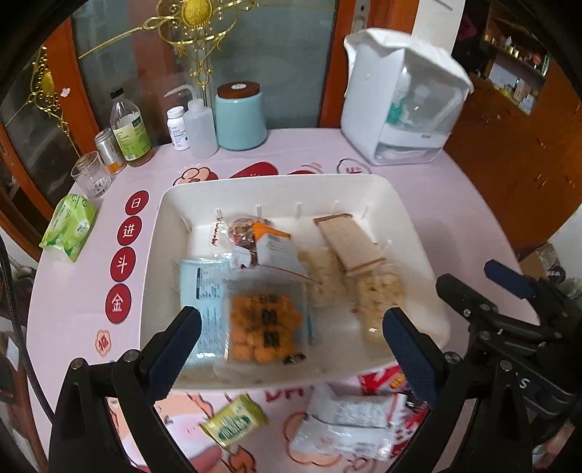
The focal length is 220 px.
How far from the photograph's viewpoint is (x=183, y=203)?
27.8 cm

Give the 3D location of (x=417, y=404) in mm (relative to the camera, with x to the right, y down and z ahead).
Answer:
(157, 194, 190)

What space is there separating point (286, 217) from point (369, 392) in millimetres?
270

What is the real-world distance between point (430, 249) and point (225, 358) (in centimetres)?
35.4

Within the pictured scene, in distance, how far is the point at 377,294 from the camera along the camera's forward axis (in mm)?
245

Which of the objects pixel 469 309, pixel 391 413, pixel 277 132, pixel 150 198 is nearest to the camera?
pixel 469 309

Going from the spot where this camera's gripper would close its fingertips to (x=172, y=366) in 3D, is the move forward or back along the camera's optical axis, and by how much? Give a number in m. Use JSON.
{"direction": "back", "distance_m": 0.057}

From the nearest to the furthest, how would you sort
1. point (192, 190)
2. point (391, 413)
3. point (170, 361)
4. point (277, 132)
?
point (170, 361) → point (391, 413) → point (192, 190) → point (277, 132)

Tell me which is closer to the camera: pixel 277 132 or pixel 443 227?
pixel 443 227

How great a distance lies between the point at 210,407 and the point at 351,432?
0.522 feet

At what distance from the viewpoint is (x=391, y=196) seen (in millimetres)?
279

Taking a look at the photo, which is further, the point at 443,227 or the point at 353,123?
the point at 353,123

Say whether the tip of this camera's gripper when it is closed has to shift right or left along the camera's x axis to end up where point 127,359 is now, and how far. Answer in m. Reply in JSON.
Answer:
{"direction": "left", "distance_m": 0.060}

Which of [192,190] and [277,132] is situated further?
[277,132]

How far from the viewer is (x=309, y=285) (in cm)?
24.7

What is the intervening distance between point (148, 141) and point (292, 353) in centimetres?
49.6

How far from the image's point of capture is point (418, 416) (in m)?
0.186

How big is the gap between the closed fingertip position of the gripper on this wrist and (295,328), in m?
0.089

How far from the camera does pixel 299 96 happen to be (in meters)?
0.461

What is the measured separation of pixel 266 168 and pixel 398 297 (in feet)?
1.034

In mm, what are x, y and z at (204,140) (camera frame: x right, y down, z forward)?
(-169, -211, 388)

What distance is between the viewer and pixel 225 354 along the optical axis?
0.187 meters

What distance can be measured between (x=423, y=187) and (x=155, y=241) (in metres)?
0.505

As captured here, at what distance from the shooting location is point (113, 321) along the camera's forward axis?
23.4 centimetres

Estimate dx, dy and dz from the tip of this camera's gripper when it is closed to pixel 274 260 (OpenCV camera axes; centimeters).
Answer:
(-1.4, -2.2, 8.5)

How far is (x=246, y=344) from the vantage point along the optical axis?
0.190 metres

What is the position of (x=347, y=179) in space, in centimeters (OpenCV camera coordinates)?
(8.0, -9.1, 29.0)
